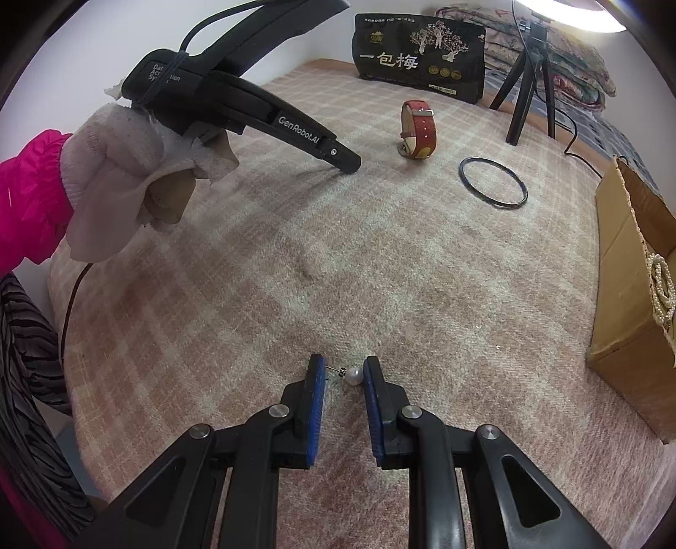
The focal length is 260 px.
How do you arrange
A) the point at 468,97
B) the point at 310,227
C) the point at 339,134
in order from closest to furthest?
the point at 310,227, the point at 339,134, the point at 468,97

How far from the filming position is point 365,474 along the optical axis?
0.328ft

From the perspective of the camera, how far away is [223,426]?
0.383 feet

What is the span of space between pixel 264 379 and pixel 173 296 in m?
0.098

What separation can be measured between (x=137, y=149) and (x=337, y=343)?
0.154m

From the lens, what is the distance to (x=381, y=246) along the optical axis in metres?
0.161

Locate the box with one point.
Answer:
(625, 304)

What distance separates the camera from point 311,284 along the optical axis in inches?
6.02

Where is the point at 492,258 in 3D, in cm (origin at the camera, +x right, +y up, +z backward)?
(10.0, 2.3, -14.9)

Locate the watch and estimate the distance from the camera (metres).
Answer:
(419,131), 0.175 metres

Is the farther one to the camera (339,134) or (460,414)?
(339,134)

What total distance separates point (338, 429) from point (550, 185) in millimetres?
292

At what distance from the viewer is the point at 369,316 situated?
139mm

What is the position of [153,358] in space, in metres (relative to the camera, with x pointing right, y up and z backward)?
(-0.127, -0.044, -0.140)

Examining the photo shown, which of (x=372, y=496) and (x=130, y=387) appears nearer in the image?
(x=372, y=496)

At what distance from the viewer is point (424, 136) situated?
177mm

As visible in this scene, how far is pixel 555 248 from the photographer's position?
149mm

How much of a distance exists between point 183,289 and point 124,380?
86 mm

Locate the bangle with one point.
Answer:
[493, 181]

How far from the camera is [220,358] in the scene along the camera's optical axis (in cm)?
13.6

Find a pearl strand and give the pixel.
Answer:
(661, 291)
